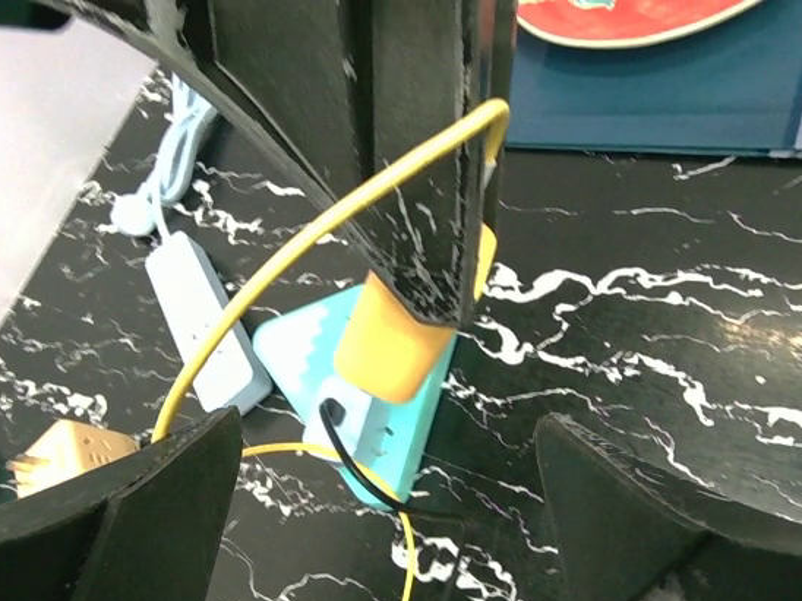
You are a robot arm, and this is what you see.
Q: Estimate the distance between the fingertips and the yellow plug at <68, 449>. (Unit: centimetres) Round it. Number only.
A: 31
